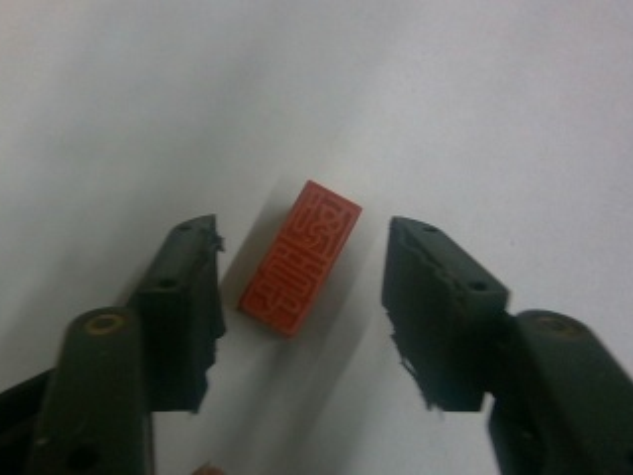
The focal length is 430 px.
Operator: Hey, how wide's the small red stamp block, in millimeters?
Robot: 15 mm.
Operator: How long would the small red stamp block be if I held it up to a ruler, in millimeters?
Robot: 36 mm.
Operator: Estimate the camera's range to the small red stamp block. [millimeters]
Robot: 107 mm.
